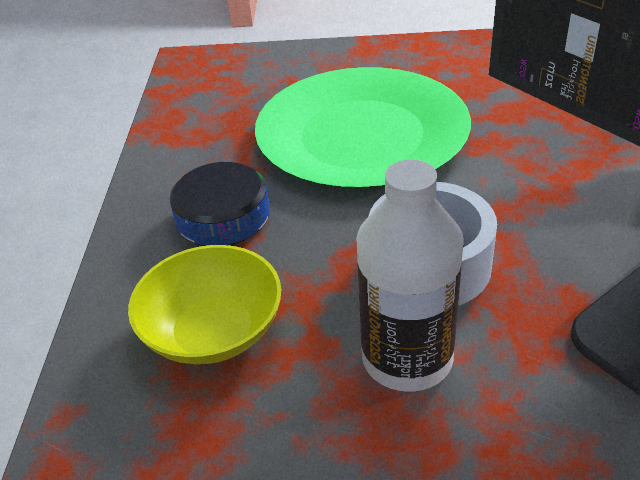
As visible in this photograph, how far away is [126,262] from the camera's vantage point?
627 mm

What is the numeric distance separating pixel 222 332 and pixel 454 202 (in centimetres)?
21.3

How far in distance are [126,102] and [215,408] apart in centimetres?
191.8

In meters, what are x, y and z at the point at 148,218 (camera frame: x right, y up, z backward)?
(-0.157, 0.020, -0.669)

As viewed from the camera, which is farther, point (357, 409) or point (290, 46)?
point (290, 46)

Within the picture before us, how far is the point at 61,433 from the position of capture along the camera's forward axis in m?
0.502

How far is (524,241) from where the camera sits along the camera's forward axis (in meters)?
0.613

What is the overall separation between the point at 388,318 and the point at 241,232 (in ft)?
0.669

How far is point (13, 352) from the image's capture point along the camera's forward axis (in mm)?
1536

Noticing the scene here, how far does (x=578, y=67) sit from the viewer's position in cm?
50.6

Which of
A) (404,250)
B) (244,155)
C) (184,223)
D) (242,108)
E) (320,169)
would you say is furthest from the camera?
(242,108)

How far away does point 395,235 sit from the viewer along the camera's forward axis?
0.430m

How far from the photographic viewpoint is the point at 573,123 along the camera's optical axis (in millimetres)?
736

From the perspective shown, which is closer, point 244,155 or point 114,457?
point 114,457

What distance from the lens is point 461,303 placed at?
0.564 metres

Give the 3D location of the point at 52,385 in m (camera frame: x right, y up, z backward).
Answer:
(-0.195, -0.106, -0.533)

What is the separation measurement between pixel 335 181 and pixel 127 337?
0.755ft

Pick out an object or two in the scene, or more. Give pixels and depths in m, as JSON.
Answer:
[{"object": "plate", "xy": [361, 125], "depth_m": 0.752}, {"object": "bowl", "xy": [205, 303], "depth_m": 0.578}]
